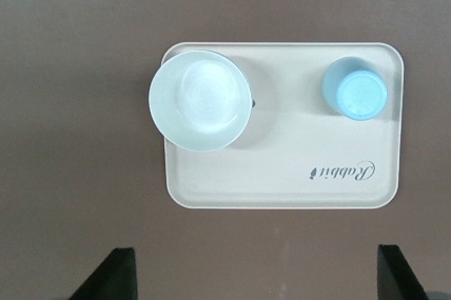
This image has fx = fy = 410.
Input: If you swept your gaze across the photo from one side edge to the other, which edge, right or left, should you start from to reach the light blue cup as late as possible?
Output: left
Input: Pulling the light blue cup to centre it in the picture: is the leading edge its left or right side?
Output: left
